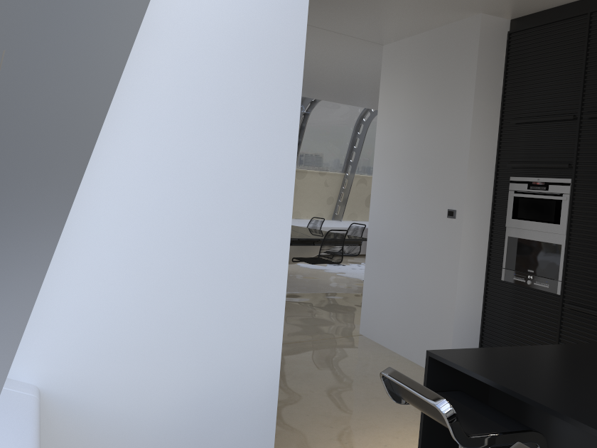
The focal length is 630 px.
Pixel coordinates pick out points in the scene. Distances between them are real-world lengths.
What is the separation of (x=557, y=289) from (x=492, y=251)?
74cm

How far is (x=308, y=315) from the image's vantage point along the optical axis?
7.11 meters

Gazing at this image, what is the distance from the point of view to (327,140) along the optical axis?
1266cm

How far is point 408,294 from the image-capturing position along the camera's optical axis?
564 centimetres

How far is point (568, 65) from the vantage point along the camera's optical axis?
4.42m

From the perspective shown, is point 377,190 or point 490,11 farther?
point 377,190

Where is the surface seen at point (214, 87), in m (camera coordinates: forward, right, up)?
(2.56, -0.34, 0.56)

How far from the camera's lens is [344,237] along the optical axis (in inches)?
324

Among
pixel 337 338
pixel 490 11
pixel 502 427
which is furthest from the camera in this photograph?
pixel 337 338

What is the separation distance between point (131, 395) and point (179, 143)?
3.38 feet

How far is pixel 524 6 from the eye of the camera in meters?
4.62

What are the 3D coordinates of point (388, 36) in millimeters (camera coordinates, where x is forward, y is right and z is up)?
(5850, 840, 1750)

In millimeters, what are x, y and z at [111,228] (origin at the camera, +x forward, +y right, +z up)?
(2460, -731, -18)

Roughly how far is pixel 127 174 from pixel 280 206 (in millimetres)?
655

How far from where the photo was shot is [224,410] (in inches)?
107

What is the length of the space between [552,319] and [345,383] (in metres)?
1.56

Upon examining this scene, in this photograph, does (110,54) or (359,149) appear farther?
(359,149)

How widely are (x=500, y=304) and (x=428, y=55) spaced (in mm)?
2226

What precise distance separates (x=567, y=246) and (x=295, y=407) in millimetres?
2163

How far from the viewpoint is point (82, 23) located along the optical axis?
0.81 m

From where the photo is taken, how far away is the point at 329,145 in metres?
12.7

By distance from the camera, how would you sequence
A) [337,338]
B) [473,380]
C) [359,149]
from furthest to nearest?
[359,149], [337,338], [473,380]

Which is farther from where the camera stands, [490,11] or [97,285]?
[490,11]
